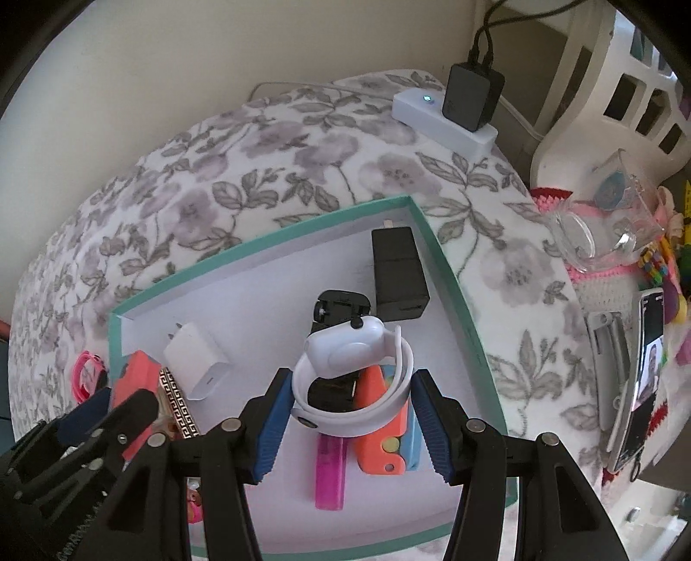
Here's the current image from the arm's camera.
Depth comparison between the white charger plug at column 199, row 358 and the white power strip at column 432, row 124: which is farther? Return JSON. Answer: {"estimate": "white power strip"}
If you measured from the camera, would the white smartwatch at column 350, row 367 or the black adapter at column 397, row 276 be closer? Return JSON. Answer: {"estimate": "white smartwatch"}
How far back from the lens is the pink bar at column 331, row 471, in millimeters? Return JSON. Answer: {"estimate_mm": 149}
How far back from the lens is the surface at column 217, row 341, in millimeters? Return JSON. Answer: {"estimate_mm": 191}
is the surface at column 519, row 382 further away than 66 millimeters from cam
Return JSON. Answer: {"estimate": true}
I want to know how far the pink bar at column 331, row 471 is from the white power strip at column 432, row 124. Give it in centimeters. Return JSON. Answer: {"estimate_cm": 32}
